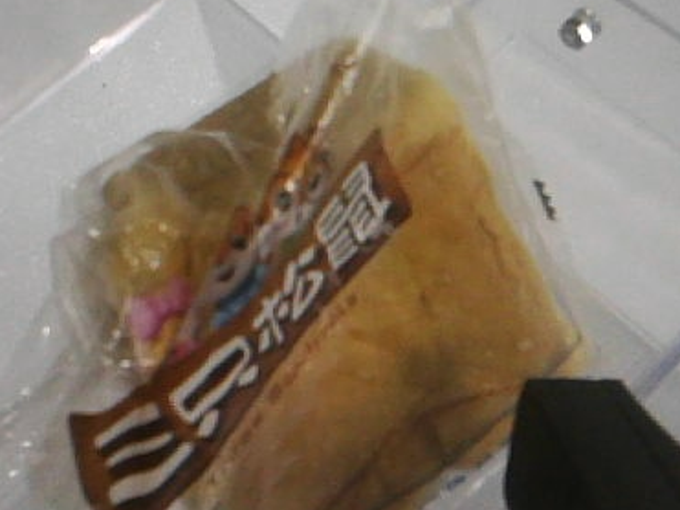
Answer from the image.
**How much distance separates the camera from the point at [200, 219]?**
13.7 centimeters

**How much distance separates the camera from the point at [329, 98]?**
14.5 centimeters

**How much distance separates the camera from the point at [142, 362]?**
13.1 centimeters

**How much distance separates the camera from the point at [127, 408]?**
12.6 centimeters

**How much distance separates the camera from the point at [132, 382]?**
13.0 centimeters

